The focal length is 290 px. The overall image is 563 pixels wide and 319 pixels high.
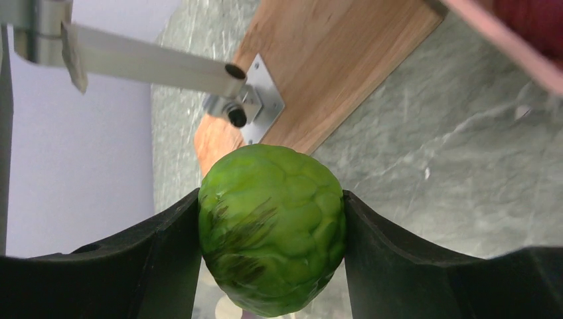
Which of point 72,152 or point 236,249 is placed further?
point 72,152

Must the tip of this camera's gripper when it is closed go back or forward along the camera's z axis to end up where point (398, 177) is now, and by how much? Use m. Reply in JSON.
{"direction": "forward", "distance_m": 0.102}

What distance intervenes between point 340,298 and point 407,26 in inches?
10.54

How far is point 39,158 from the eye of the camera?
2.509 feet

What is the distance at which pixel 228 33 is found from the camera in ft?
1.613

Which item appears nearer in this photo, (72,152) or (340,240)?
(340,240)

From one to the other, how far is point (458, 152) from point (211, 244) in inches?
7.57

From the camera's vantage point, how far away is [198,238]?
117 millimetres

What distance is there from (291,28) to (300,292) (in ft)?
1.024

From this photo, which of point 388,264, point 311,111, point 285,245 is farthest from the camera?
point 311,111

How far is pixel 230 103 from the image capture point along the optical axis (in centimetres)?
35.7

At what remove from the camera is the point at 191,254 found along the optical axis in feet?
0.362

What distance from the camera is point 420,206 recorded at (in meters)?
0.235

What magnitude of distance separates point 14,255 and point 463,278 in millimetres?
1009

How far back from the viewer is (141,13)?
0.725 m

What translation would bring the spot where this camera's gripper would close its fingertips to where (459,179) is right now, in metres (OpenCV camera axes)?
(0.134, -0.003, 0.063)

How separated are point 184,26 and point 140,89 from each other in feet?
1.249

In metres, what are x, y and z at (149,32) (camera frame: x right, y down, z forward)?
(-0.395, -0.359, 0.820)

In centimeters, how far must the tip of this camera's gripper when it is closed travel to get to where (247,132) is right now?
27.9

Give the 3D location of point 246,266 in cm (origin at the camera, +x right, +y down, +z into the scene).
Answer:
(-1.4, 3.7, 9.8)

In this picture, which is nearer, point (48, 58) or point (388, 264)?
point (388, 264)

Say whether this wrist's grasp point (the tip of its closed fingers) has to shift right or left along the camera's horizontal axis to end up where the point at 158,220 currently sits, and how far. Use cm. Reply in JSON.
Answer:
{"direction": "left", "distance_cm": 3.8}

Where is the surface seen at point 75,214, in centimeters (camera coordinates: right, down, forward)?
(-59.7, 15.9, 80.5)

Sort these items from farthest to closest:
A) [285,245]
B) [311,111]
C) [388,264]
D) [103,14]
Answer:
[103,14] → [311,111] → [285,245] → [388,264]

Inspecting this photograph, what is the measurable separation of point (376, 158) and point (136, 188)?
85.6 centimetres

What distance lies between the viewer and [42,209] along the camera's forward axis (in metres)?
0.760

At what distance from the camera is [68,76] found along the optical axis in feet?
2.686
